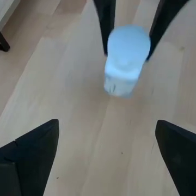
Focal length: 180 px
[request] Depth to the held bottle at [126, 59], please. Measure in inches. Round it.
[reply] I'd estimate 6 inches.
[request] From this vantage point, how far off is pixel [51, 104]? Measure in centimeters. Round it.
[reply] Looks like 25 centimeters.
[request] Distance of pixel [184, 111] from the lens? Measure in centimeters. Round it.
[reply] It's about 26 centimeters away.
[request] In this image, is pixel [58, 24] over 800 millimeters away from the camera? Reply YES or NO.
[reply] NO
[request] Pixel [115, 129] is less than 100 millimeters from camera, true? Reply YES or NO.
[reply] NO
